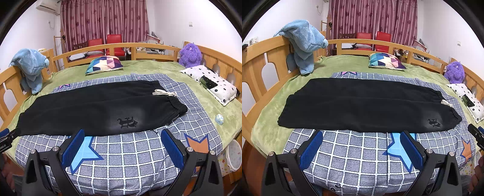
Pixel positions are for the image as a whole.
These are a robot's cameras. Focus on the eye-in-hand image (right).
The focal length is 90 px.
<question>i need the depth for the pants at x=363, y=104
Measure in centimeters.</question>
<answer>From the lens, the pants at x=363, y=104 is about 37.5 centimetres away.</answer>
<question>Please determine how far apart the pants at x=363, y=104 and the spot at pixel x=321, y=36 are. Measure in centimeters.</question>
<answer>Measured point to point, the pants at x=363, y=104 and the spot at pixel x=321, y=36 are 71.1 centimetres apart.</answer>
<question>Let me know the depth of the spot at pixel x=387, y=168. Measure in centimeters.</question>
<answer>The spot at pixel x=387, y=168 lies at roughly 19.8 centimetres from the camera.</answer>
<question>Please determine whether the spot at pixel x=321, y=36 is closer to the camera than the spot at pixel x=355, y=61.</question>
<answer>Yes</answer>
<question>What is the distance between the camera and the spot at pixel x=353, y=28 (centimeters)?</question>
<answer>Measured from the camera, the spot at pixel x=353, y=28 is 188.5 centimetres away.</answer>
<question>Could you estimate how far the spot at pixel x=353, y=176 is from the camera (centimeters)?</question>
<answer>The estimated depth of the spot at pixel x=353, y=176 from the camera is 17.9 centimetres.</answer>
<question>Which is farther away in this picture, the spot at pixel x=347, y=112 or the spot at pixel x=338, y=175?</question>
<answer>Of the spot at pixel x=347, y=112 and the spot at pixel x=338, y=175, the one sitting further away is the spot at pixel x=347, y=112.</answer>
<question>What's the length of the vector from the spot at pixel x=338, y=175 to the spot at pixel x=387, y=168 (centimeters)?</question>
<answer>The 3D distance between the spot at pixel x=338, y=175 and the spot at pixel x=387, y=168 comes to 13.0 centimetres.</answer>
